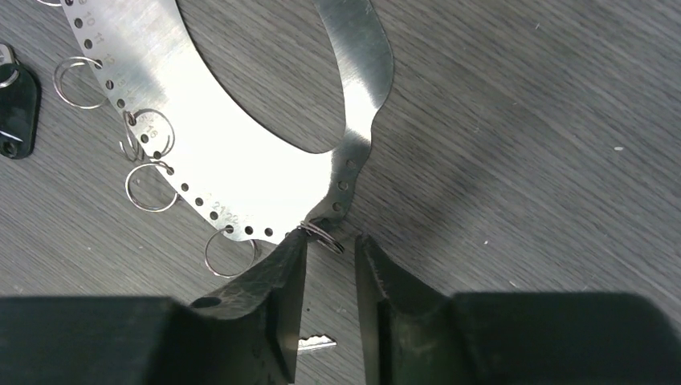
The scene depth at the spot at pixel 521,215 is 14 cm.
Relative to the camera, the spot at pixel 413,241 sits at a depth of 15 cm.
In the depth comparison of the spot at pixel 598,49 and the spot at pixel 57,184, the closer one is the spot at pixel 598,49.
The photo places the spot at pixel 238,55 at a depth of 15 cm.
